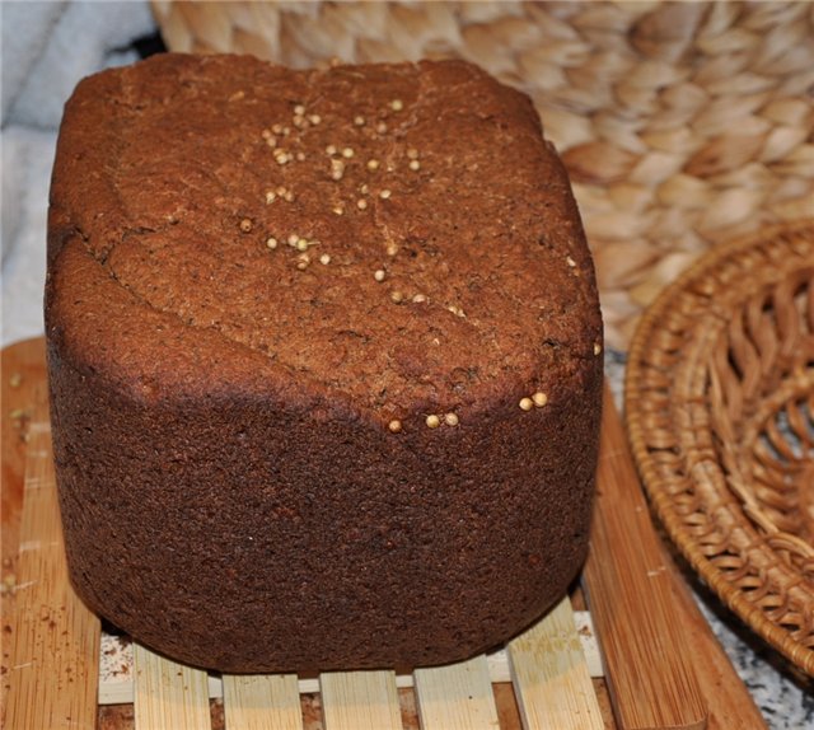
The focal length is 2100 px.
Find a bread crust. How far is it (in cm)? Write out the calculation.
Position in the image: (316, 365)
Edge pixels: (249, 60), (387, 665)
Size in the image = sqrt((387 - 249)**2 + (665 - 60)**2) = 621 px
Real size ~ 16.5 cm
Depth = focal length * real size / size in the image = 2100 * 16.5 / 621 = 55.8 cm
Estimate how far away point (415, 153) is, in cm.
59.5
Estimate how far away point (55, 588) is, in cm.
61.3
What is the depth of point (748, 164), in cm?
69.9
